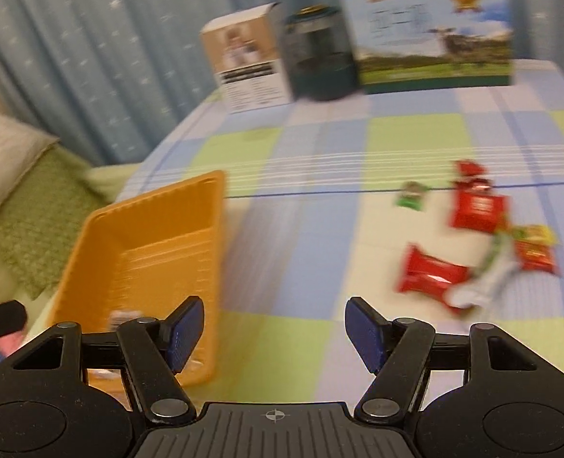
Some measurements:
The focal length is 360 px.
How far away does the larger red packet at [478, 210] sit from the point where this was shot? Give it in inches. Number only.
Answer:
12.7
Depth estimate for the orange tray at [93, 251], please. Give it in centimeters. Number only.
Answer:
42.9
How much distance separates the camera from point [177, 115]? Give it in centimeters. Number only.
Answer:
104.4
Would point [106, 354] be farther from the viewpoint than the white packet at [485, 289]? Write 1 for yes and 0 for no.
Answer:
0
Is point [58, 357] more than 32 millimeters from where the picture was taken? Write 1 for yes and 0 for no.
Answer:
1
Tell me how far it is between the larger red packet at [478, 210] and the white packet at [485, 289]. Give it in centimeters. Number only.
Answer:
9.0
